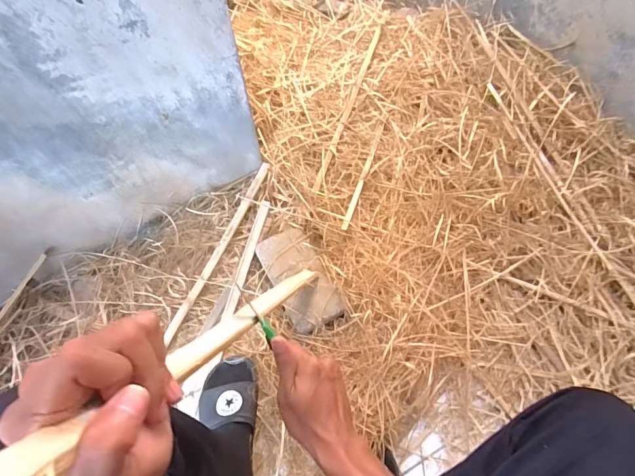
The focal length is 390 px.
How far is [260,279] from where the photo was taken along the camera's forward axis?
81.9 centimetres

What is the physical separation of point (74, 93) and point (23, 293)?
47.8cm

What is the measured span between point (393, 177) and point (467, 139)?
0.646 feet

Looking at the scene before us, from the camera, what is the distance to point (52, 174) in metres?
0.67

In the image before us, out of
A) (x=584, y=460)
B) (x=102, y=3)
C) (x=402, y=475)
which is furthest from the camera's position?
(x=402, y=475)

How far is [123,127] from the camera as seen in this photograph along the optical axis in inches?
26.59

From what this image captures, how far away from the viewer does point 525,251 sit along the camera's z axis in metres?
0.81

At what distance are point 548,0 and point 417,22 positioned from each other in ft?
1.10

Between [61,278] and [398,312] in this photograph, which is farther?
[61,278]

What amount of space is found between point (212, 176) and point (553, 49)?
34.48 inches

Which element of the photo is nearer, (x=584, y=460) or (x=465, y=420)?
(x=584, y=460)

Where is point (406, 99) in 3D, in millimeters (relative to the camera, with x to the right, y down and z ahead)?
(234, -364, 1030)

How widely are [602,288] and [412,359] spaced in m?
0.42

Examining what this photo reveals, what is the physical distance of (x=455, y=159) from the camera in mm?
938

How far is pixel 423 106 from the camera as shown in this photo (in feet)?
3.32

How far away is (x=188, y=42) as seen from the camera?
0.62m

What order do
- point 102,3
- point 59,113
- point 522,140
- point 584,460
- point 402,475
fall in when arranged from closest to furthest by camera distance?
point 584,460, point 102,3, point 59,113, point 402,475, point 522,140

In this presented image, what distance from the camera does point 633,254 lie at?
800 millimetres

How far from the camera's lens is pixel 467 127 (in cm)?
96.1

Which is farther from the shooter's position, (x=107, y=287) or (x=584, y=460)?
(x=107, y=287)

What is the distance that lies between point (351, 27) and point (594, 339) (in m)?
1.04

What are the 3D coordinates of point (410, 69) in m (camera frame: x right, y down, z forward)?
(0.247, -0.447, 1.042)

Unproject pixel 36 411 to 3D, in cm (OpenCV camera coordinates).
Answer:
(-12.2, 7.6, 17.1)
